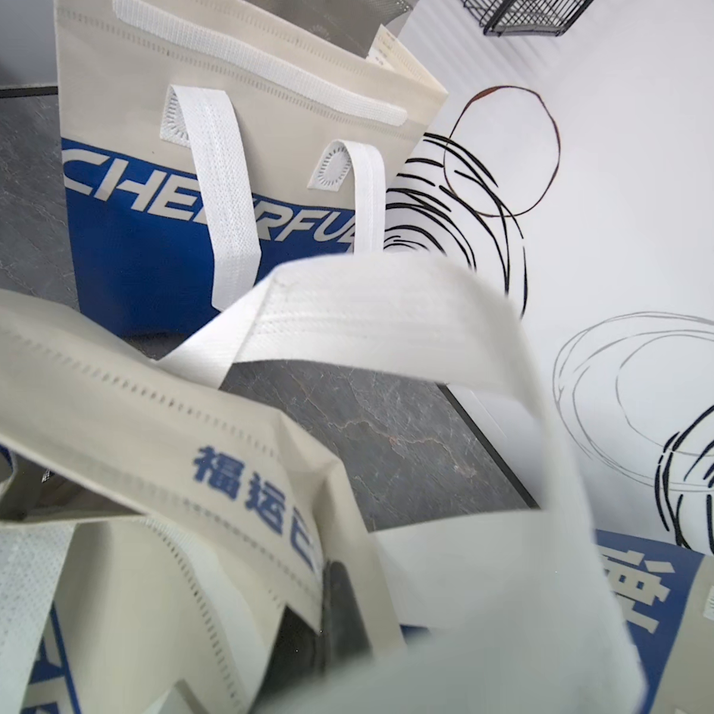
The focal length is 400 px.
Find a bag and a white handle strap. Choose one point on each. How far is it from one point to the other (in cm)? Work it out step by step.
Bag: pixel (162, 271), depth: about 28.2 cm
White handle strap: pixel (198, 125), depth: about 18.3 cm
Difference in the image plane: about 7.0 cm
Depth difference = 28.2 - 18.3 = 9.9 cm
Total distance = sqrt(difference in the image plane^2 + depth difference^2) = sqrt(7.0^2 + 9.9^2) = 12.1 cm
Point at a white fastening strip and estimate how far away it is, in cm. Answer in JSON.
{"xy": [198, 43], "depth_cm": 17.5}
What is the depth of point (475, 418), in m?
0.558
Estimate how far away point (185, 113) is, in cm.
18.1
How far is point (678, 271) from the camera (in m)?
0.365
